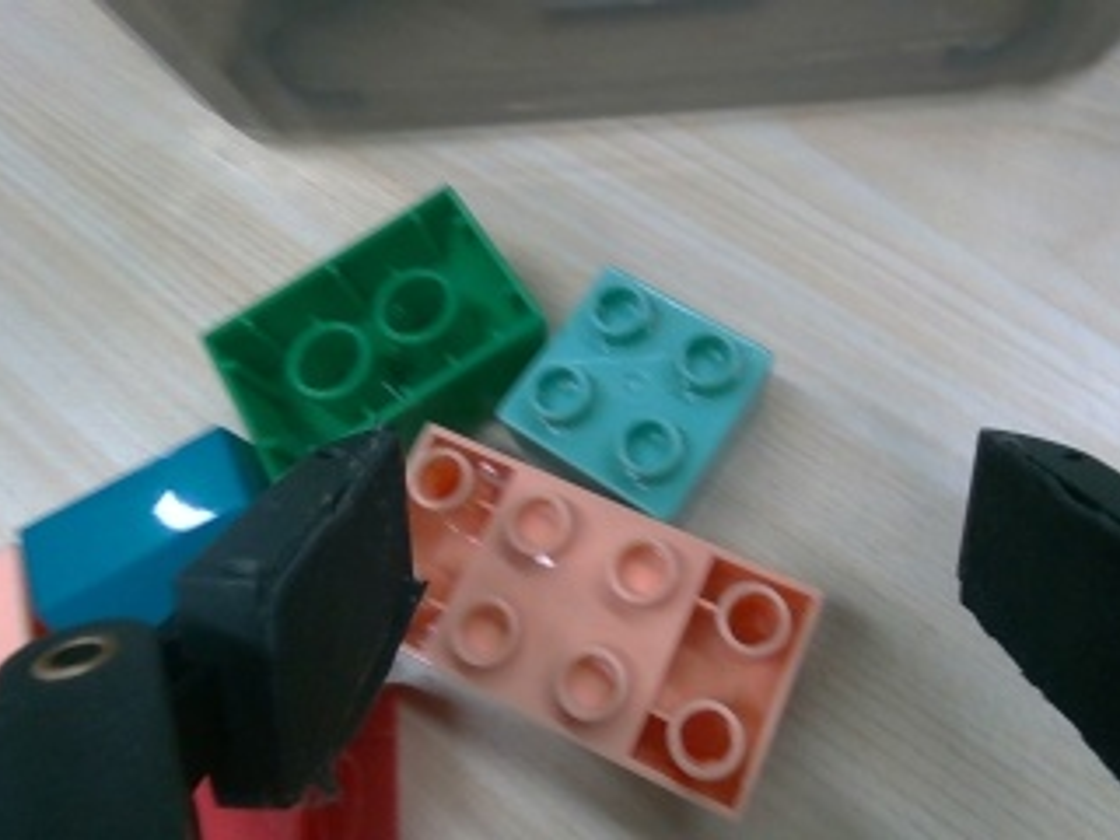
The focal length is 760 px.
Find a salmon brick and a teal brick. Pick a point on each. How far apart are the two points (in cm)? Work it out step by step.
Salmon brick: at (614, 638), depth: about 10.4 cm
Teal brick: at (638, 397), depth: about 11.7 cm
Gap across the image: about 3.4 cm
Depth gap = 11.7 - 10.4 = 1.3 cm
Straight-line distance = sqrt(gap across the image^2 + depth gap^2) = sqrt(3.4^2 + 1.3^2) = 3.6 cm
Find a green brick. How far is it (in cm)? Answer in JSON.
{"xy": [376, 344], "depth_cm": 12.6}
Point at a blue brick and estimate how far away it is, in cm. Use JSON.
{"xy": [120, 533], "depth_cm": 10.4}
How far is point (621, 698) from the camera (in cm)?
9.9
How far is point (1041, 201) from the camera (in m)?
0.14
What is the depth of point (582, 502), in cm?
11.0
